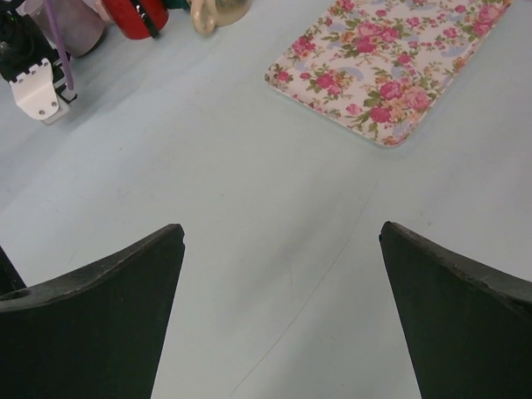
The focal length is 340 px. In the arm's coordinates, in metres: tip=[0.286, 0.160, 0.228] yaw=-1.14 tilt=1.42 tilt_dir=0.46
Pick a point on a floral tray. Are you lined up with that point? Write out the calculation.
Floral tray: at (384, 52)
Spot straight below the gripper: (323, 316)
Offset right in the picture: about 0.104 m
Offset up in the picture: about 0.333 m
Picture right, in the arm's axes = (cos(yaw), sin(yaw)) = (cos(-1.14), sin(-1.14)) = (0.418, -0.909)
Picture up, in the arm's axes = (-sin(yaw), cos(yaw)) = (0.909, 0.418)
Move = offset right * picture right + offset up * picture up = 0.104 * (0.418, -0.909) + 0.333 * (0.909, 0.418) = (0.346, 0.045) m
Target = tip + move = (0.286, 0.160) + (0.346, 0.045) = (0.632, 0.205) m
Length of the move = sqrt(0.346^2 + 0.045^2) = 0.349 m
Lined up (within 0.02 m)? 0.349 >= 0.02, so no
